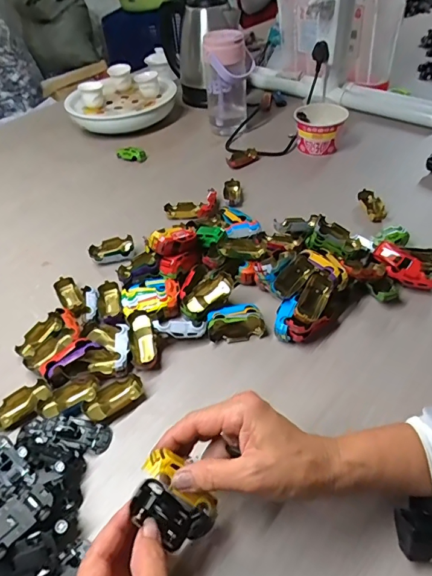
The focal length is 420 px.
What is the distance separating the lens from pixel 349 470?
0.989 feet

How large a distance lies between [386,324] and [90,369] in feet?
1.15

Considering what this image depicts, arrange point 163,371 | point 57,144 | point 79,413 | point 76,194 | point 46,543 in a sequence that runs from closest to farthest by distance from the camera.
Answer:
point 46,543
point 79,413
point 163,371
point 76,194
point 57,144

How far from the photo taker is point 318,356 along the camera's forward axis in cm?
47.8

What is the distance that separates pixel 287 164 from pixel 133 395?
20.67 inches

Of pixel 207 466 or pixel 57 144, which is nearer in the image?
pixel 207 466

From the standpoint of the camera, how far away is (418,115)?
767 mm

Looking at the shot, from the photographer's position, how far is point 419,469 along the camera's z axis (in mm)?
311

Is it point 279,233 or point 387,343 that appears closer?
point 387,343

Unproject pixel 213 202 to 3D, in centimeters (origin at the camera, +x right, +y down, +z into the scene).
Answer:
(-0.4, -13.7, 67.5)

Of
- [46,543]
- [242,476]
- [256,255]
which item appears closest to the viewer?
[242,476]

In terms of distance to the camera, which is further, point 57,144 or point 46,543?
point 57,144

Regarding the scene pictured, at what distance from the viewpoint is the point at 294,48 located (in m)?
0.96

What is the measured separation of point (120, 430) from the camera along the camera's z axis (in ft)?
1.40

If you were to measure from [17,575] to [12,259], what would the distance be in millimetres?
451

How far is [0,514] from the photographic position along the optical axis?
0.33 m

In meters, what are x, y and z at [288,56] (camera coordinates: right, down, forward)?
(0.171, -0.547, 0.996)

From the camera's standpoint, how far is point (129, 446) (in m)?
0.42

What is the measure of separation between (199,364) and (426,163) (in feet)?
1.62

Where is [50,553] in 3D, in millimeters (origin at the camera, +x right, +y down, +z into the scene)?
(-125, 201, 319)

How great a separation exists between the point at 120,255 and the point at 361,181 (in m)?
0.44

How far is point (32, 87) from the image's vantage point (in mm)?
2051

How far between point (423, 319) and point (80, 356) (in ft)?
1.32
